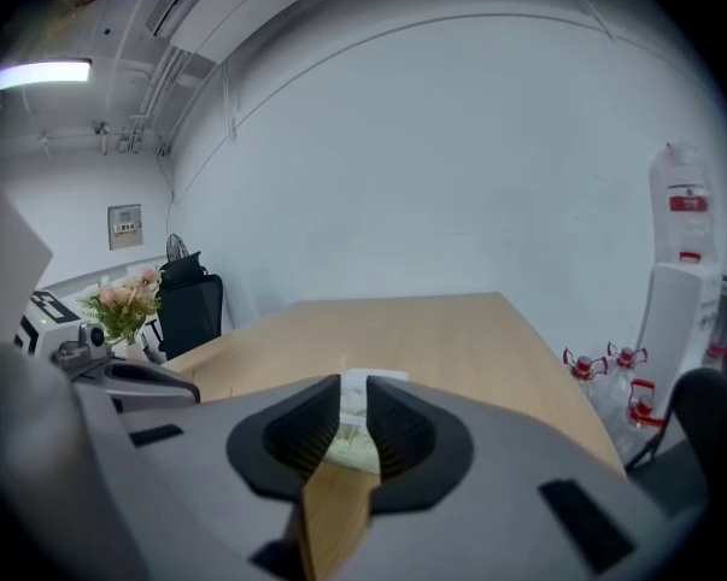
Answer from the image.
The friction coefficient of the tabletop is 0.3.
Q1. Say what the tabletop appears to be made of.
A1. The tabletop appears to be made of light wood or a wood-look laminate.

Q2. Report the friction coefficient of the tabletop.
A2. 0.3

Q3. What's the distance between the surface at (283,303) and the surface at (441,274)? Reply in plain English.
A3. Somewhere around 90.7cm.

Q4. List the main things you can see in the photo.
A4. In view are a table, a gripper, a bunch of flowers, a black chair, large clear bottles, a wall-mounted box and a ceiling light.

Q5. The spot at (356,423) is how far from the camera? Reply in plain English.
A5. Estimated at 15.3cm.

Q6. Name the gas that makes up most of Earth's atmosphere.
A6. Nitrogen

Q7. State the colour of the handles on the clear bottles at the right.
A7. The handles on the clear bottles are red.

